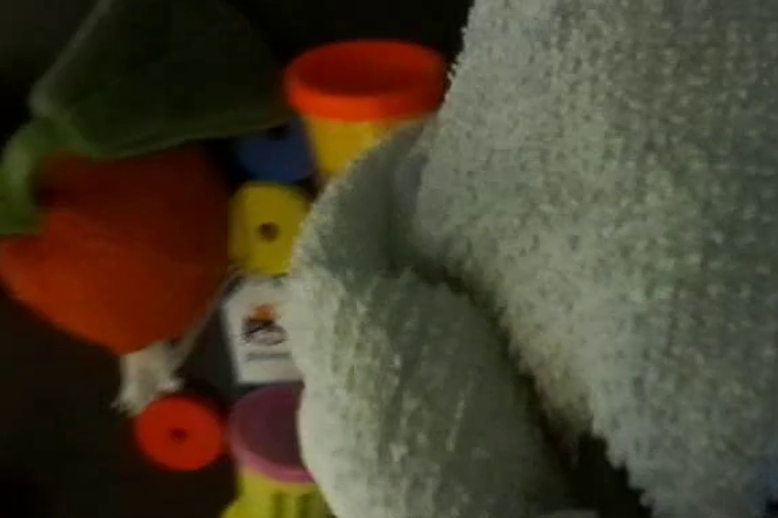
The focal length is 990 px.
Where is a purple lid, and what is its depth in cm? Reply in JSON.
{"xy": [264, 412], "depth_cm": 39.7}
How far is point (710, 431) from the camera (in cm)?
14.0
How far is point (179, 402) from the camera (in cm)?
40.8
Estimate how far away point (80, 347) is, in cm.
40.4
